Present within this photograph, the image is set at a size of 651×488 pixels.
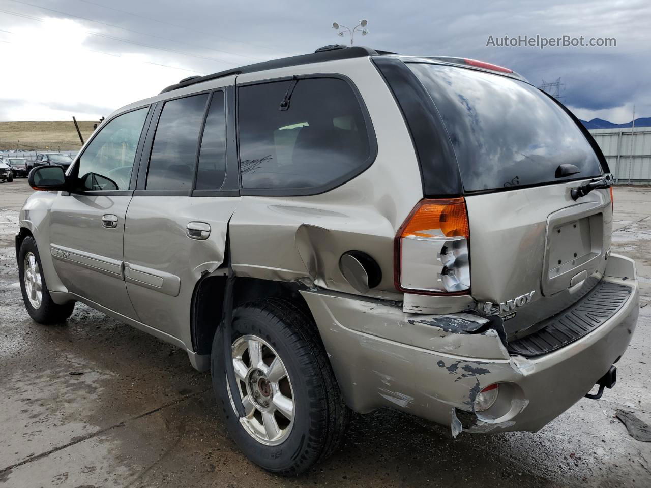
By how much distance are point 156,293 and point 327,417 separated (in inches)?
51.3

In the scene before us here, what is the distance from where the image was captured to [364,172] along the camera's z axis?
6.73ft

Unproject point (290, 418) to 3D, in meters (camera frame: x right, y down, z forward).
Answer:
(-0.16, 0.78, 2.34)

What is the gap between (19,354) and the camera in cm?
404

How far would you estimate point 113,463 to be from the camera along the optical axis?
258cm

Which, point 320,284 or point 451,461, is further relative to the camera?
point 451,461

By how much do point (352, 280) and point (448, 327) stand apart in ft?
1.31

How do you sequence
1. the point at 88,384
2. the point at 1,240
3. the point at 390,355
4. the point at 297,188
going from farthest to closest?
the point at 1,240, the point at 88,384, the point at 297,188, the point at 390,355

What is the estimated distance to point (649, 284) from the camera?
5.83 meters

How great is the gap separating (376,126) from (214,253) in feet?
3.28

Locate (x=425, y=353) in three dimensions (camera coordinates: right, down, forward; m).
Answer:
(0.35, 0.38, 1.86)

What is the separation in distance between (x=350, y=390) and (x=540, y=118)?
1552 millimetres

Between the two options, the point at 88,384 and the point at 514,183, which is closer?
the point at 514,183

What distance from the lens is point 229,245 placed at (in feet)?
8.07

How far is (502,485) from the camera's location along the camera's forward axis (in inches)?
94.2

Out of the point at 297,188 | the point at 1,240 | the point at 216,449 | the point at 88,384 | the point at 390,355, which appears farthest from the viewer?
the point at 1,240

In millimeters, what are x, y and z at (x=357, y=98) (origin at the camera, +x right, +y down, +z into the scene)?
(130, -596, 2154)

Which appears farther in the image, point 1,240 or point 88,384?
point 1,240

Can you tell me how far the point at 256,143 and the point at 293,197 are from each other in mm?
433

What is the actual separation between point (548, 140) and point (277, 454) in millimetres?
1903

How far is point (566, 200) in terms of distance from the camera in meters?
2.26

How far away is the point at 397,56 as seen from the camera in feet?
7.39

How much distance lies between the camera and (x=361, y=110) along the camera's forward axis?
2.13 metres
